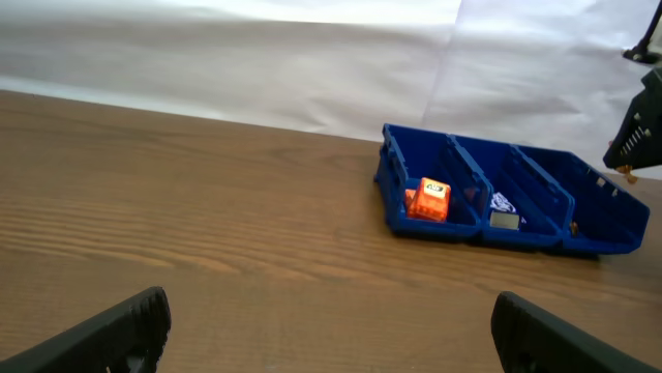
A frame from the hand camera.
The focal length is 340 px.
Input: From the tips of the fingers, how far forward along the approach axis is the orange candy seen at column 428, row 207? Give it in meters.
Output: 0.271 m
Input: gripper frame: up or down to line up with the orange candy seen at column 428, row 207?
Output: Down
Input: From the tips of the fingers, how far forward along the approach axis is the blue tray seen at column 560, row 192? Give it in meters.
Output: 0.291 m
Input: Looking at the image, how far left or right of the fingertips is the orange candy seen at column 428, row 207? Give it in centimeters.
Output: 10.3 cm to the right
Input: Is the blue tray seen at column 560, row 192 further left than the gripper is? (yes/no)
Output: No
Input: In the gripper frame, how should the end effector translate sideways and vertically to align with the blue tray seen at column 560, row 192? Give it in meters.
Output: 0.258 m to the right and 0.105 m down
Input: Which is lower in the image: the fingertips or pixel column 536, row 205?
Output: The fingertips
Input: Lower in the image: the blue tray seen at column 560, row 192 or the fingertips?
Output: The fingertips
